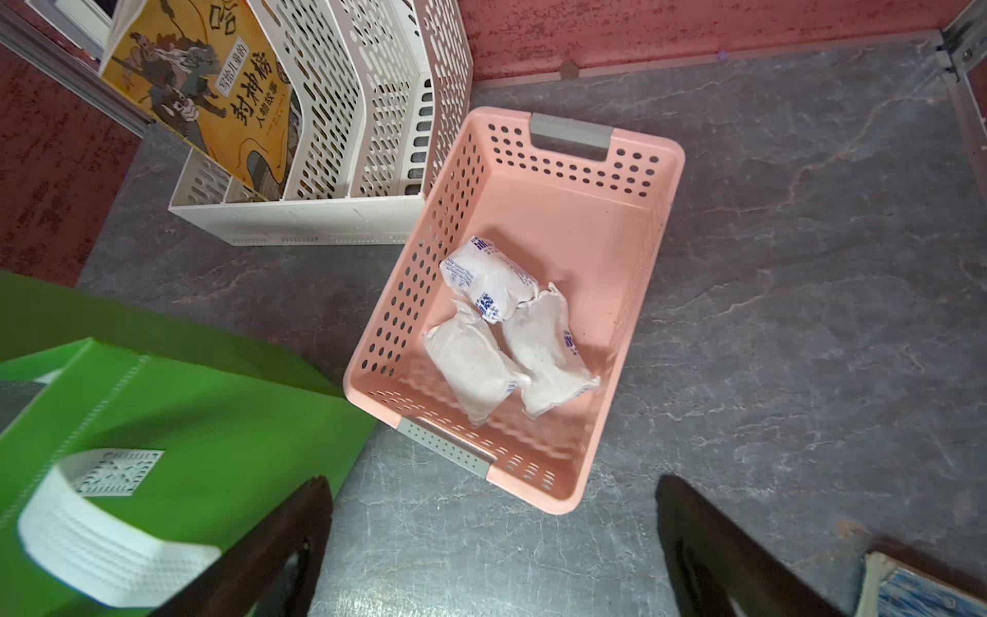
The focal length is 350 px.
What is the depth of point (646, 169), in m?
0.326
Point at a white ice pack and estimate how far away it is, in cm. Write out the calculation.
Pixel: (481, 275)
Edges: (456, 250), (517, 306)
Apparent size = sqrt((517 - 456)**2 + (306 - 250)**2) = 83 px
Actual size ~ 8.2 cm
Depth = focal length * actual size / apparent size = 350 * 8.2 / 83 = 34.6 cm
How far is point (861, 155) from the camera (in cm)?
34.2
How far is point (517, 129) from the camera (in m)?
0.354
